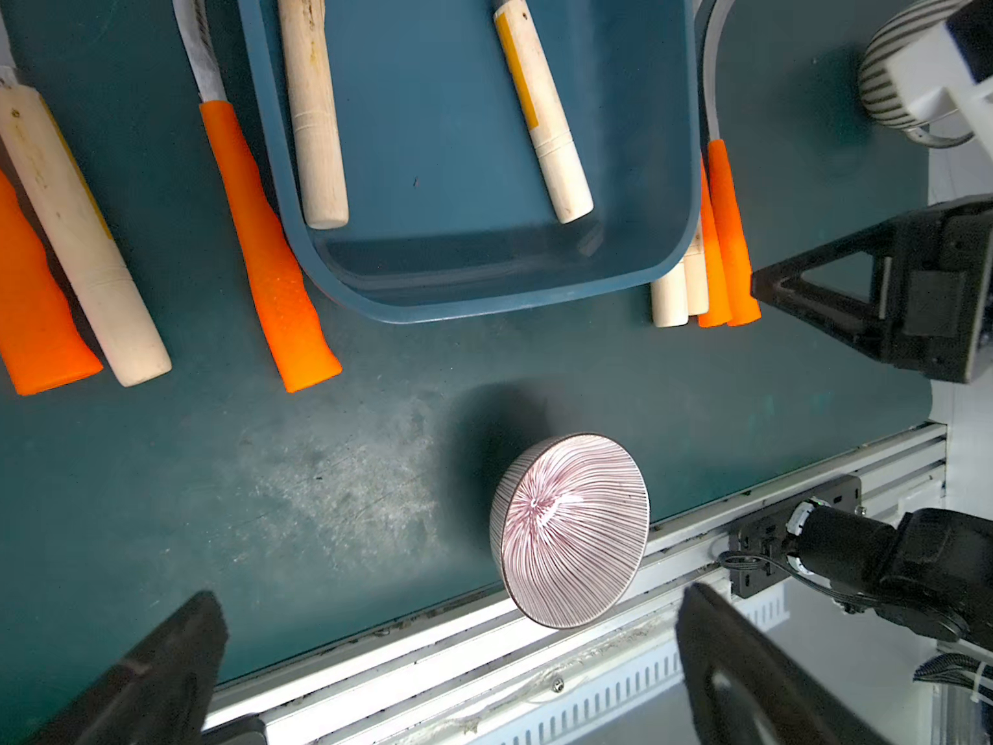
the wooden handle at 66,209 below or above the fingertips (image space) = above
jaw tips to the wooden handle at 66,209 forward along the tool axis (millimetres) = 139
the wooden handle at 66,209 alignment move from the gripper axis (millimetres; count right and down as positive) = [-161, -65]
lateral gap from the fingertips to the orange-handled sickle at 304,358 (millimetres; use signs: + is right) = -71
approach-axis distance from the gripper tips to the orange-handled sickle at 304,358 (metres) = 0.15
